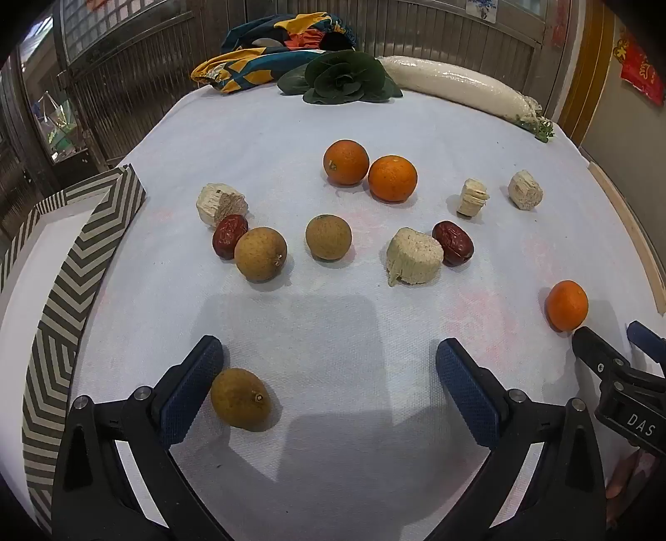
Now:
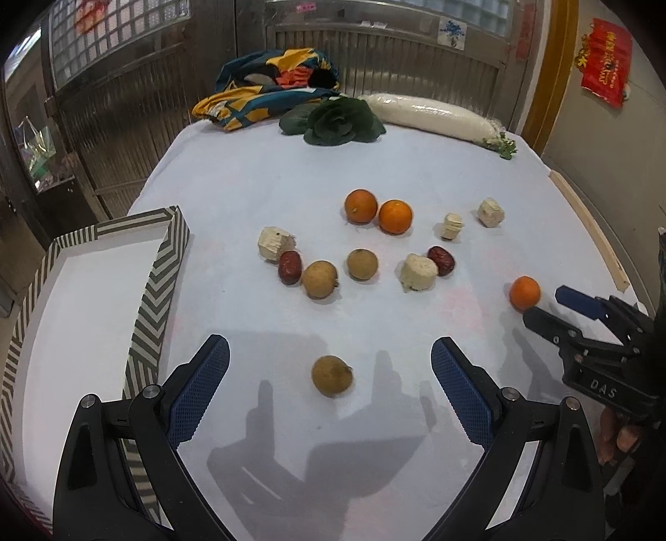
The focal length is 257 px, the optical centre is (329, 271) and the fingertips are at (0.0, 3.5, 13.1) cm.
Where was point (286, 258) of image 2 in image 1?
[224, 224]
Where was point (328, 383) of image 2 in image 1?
[224, 412]
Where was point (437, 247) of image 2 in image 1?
[448, 222]
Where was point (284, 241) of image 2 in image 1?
[226, 202]
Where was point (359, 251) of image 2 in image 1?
[323, 218]
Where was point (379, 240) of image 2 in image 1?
[366, 209]
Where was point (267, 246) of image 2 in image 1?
[204, 207]
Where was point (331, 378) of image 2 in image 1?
[228, 406]
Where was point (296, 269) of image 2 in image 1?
[234, 238]
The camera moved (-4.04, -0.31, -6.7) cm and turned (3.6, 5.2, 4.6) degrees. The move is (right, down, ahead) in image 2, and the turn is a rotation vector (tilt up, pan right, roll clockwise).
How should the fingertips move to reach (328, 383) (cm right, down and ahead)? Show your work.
In image 1: (224, 412)
Lens distortion: too large to triangulate
Depth by eye ≈ 14.1 cm
Right of the camera ≈ -0.1 cm
Down from the camera ≈ 6.6 cm
From the fingertips = (right, down, depth) − fingertips = (-0.1, 6.6, 14.1) − (0.0, 3.5, 13.1) = (-0.1, 3.1, 1.0) cm
Would the fingertips close on that exact spot? no
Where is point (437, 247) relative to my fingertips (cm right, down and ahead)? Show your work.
In image 1: (448, 222)
Lens distortion: small
With the camera's turn undone = (448, 222) rotated by (-3.6, -5.2, -4.6) degrees = (416, 232)
Shift in x = 416 − 437 = -21 px
Pixels from centre = 416 − 329 = 87 px
Depth = (focal length × move right − pixels from centre × move ahead) ÷ shift = (257 × (-4.04) − 87 × (-6.7)) ÷ (-21) = (-1038.28 − (-582.9)) ÷ (-21) = -455.38 ÷ (-21) = 21.7 cm
Right of the camera ≈ 9.8 cm
Down from the camera ≈ -2.2 cm
From the fingertips = (right, down, depth) − fingertips = (9.8, -2.2, 21.7) − (0.0, 3.5, 13.1) = (9.8, -5.7, 8.6) cm
Would the fingertips close on that exact spot? no
